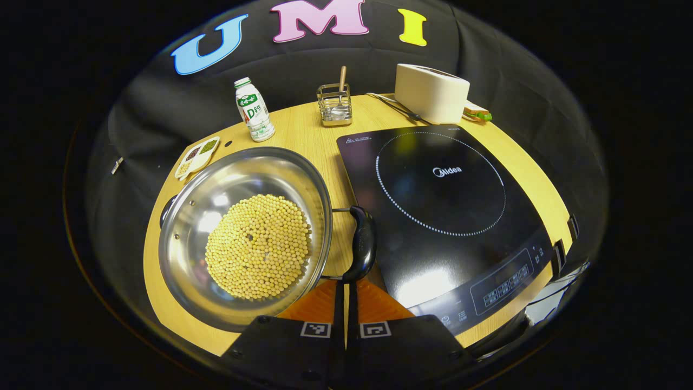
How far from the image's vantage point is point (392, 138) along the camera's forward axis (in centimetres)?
25.7

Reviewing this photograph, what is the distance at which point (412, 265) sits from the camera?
14.8 centimetres

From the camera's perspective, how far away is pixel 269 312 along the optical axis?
0.442 ft

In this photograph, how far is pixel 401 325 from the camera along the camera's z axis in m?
0.06

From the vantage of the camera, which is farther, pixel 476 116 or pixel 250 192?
pixel 476 116

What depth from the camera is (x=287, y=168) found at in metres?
0.23

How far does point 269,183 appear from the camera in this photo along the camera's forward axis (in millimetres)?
248

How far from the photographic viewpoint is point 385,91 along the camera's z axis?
0.63 m

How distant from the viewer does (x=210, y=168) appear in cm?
22.0

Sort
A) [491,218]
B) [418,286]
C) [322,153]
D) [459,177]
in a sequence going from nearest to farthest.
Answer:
[418,286]
[491,218]
[459,177]
[322,153]

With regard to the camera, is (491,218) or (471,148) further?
(471,148)

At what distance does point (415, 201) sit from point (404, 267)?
8.6cm

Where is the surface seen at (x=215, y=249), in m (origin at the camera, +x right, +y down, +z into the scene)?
(-0.198, 0.087, 0.197)

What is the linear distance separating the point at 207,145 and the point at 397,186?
575 millimetres

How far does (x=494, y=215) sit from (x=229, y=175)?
400mm

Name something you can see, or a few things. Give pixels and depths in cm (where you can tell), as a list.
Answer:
- wire basket [334,103]
- sandwich [476,112]: 35.4 cm
- divided dish [196,157]
- white toaster [431,92]: 28.7 cm
- steel pot [216,200]: 23.4 cm
- small bottle [252,108]: 30.1 cm

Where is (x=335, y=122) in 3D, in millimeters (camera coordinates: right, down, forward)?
(-26, -206, 368)

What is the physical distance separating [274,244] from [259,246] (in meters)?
0.02
